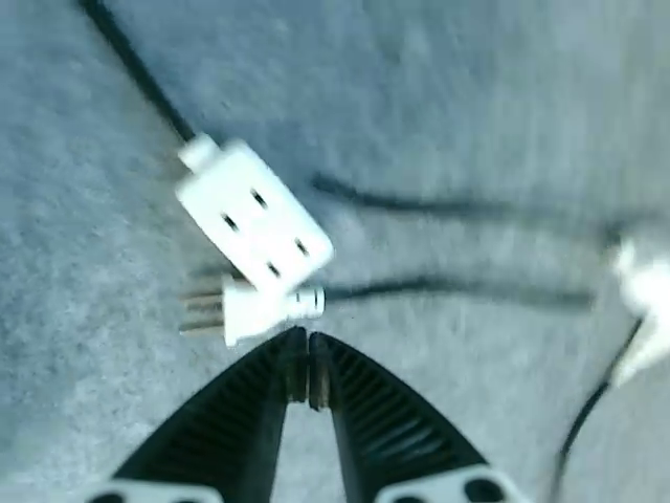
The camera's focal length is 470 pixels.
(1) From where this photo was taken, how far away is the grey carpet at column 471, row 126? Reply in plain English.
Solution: Along the camera's viewing axis, the grey carpet at column 471, row 126 is 8.3 inches out.
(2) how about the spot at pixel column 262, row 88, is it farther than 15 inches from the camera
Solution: No.
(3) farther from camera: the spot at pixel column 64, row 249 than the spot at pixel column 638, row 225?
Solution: No.
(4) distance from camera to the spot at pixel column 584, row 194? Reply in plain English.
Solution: From the viewpoint of this photo, the spot at pixel column 584, row 194 is 9.7 inches away.
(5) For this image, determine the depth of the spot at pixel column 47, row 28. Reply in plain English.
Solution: The distance between the camera and the spot at pixel column 47, row 28 comes out to 5.9 inches.
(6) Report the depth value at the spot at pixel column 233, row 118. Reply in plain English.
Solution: From where the picture was taken, the spot at pixel column 233, row 118 is about 6.9 inches away.
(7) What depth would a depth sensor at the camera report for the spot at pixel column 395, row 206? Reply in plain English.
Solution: The scene depth at the spot at pixel column 395, row 206 is 8.2 inches.
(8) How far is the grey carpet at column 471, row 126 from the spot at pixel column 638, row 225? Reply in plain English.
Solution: The distance separating the grey carpet at column 471, row 126 and the spot at pixel column 638, row 225 is roughly 5.0 inches.
